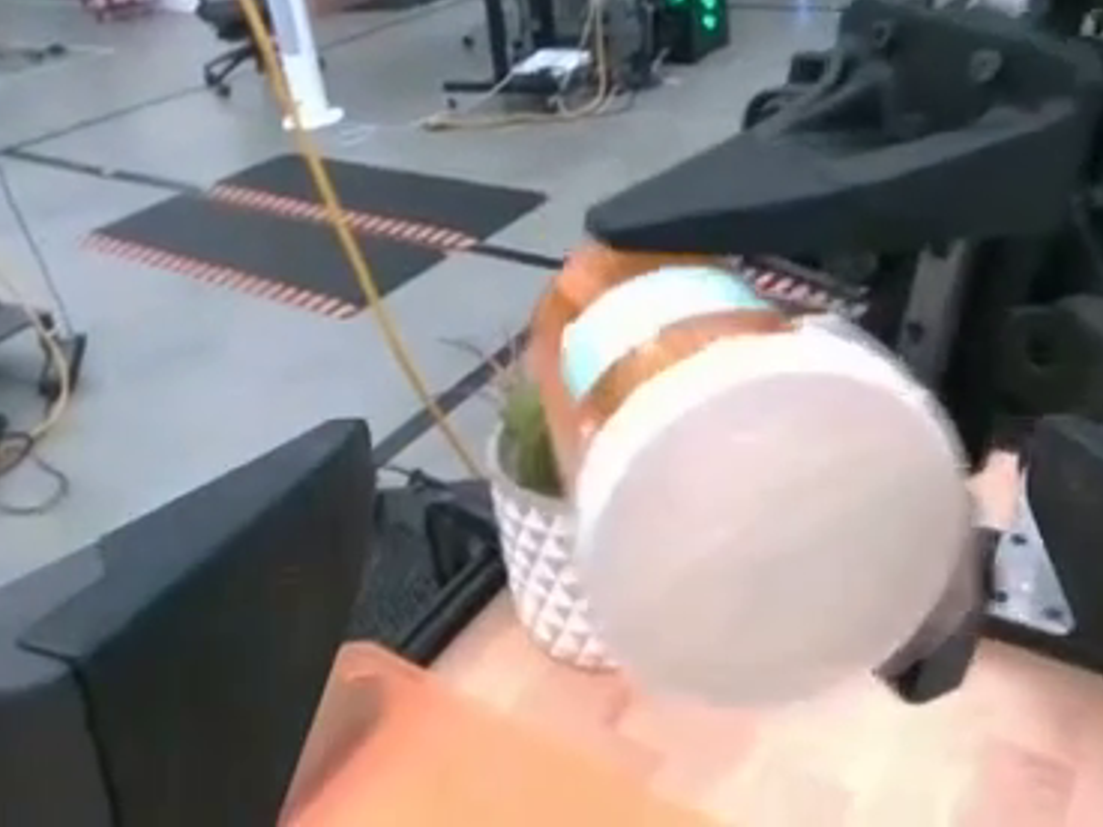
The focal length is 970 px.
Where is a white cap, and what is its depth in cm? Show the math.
Location: (774, 501)
Opposite edges: (580, 547), (962, 487)
Size in pixels = √((962 - 580)² + (547 - 487)²) = 387 px
True size ≈ 4.2 cm
Distance from the camera = focal length · true size / size in pixels = 970 · 4.2 / 387 = 10.5 cm
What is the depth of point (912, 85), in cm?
17.5
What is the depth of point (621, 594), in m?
0.104
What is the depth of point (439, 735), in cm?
51.3
